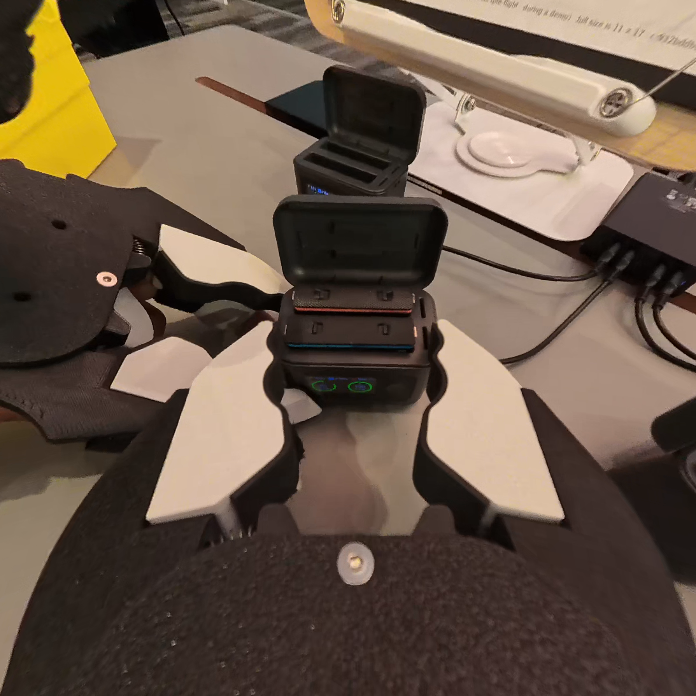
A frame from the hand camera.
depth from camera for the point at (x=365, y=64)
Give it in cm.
About 213.1cm.

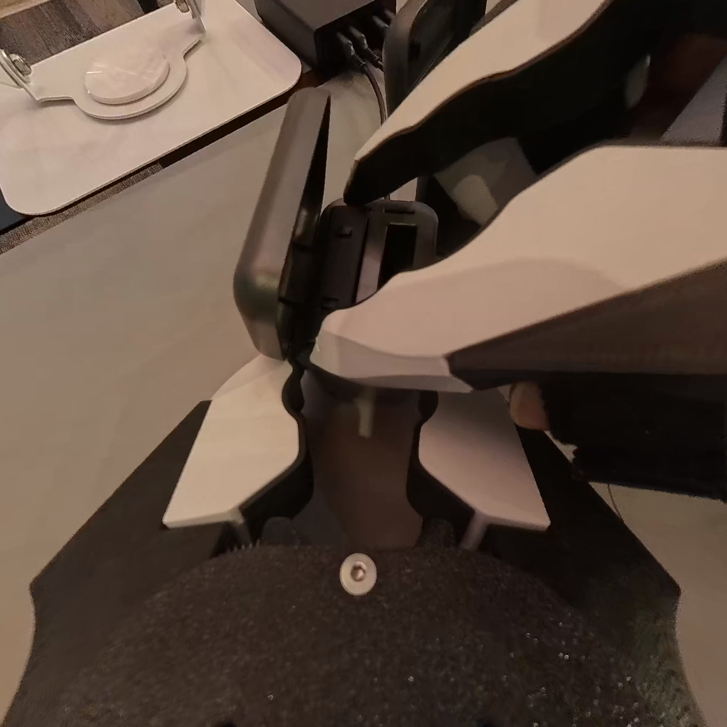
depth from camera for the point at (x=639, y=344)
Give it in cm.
About 3.6cm.

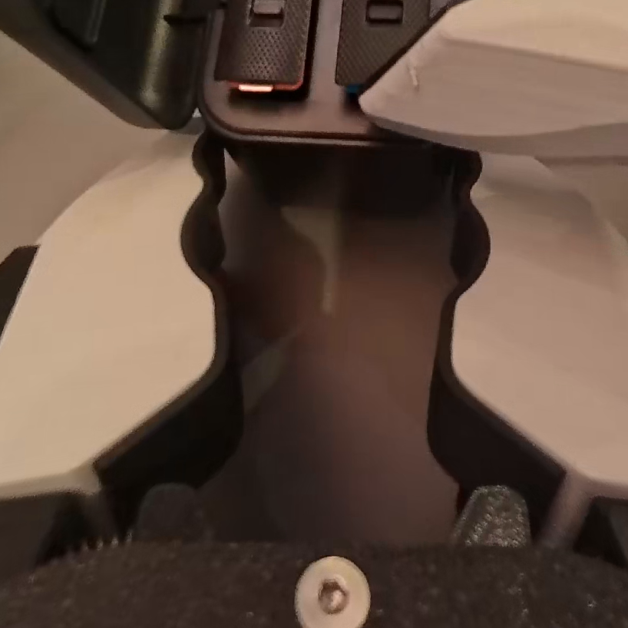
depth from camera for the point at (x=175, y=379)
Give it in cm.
About 7.5cm.

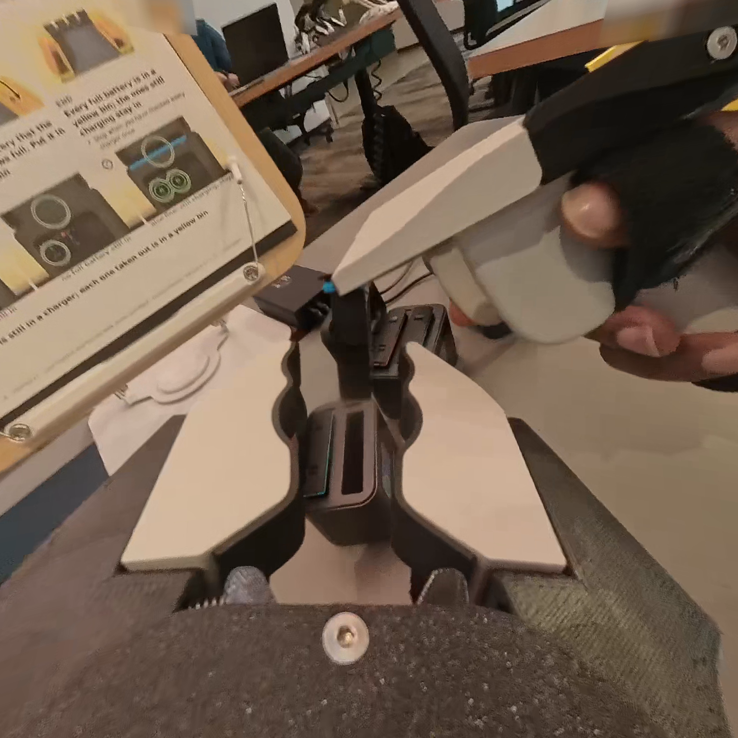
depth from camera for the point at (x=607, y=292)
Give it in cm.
About 10.5cm.

